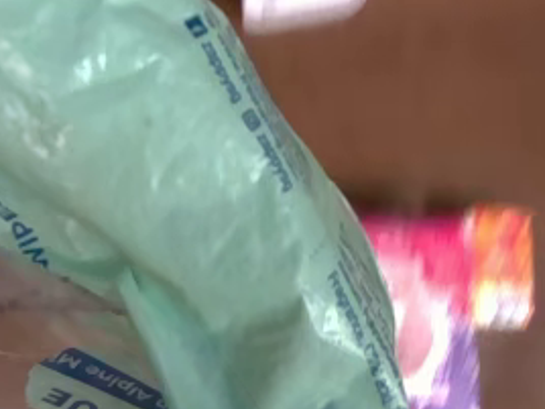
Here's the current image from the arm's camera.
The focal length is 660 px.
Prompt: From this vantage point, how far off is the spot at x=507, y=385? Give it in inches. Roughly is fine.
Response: ~19in.

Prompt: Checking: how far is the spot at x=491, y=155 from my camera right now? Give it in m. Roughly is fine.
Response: ~0.50m.

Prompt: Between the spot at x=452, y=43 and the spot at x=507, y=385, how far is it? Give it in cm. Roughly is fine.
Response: ~26cm.

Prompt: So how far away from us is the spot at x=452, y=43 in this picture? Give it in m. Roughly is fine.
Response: ~0.51m.

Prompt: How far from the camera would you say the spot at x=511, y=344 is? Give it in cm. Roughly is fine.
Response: ~48cm.

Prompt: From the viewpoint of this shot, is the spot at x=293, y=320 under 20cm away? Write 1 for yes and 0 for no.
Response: 1

